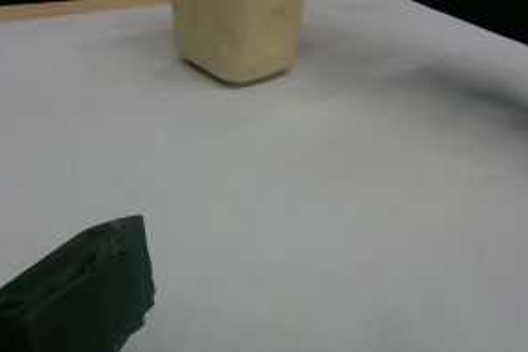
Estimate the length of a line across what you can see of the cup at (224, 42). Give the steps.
Physical span ~ 9.7 cm
Opposite edges: (176, 42), (298, 42)
Span in pixels = 298 - 176 = 122 px
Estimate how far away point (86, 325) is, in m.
0.07
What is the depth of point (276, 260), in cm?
18.7
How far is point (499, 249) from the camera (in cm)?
22.1
